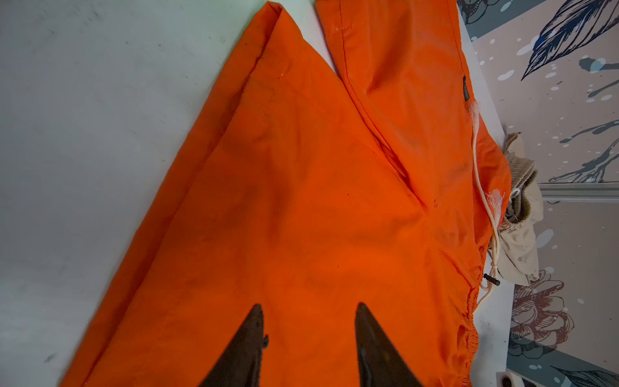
How far to the left or right of where the gripper is pointing is the orange cloth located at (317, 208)? I need it in meters. Right 0.009 meters
What's the camera depth reading for the orange cloth? I need it in meters. About 0.181 meters
